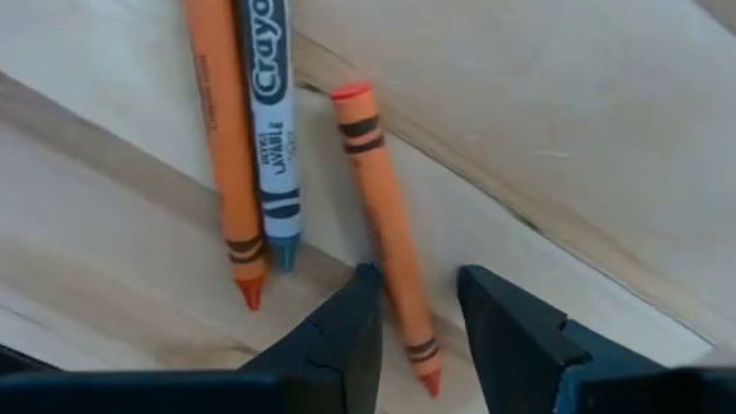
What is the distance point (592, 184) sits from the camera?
92 millimetres

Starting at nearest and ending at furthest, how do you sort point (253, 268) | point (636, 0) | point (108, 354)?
point (636, 0) < point (253, 268) < point (108, 354)

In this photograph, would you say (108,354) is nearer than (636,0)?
No

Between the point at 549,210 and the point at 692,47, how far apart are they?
4.2 centimetres

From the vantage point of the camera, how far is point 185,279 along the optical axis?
120mm

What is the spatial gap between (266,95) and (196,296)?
0.069 meters

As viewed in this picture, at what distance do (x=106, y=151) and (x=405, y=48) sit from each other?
0.075 metres

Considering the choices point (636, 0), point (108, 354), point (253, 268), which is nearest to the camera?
point (636, 0)

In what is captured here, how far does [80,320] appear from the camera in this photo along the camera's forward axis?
0.134m

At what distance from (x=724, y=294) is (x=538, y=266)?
4.9cm

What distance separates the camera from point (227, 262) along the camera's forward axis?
0.380ft

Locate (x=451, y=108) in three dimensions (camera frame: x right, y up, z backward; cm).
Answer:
(1.8, 2.1, -8.8)

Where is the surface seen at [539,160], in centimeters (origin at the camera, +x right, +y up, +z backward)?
(3.8, 1.0, -9.1)

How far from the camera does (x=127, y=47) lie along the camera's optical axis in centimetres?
9.0

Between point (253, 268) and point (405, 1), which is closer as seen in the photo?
point (405, 1)

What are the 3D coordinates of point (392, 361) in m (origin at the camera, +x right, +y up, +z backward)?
(0.008, -0.047, -0.127)

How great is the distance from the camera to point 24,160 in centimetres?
10.7

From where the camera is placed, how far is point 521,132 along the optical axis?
0.089 meters

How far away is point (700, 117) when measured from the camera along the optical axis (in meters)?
0.083

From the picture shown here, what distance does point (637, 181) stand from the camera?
0.091 m

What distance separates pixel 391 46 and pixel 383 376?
97 mm

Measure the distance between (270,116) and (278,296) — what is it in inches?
2.18

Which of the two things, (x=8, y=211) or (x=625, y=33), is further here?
(x=8, y=211)
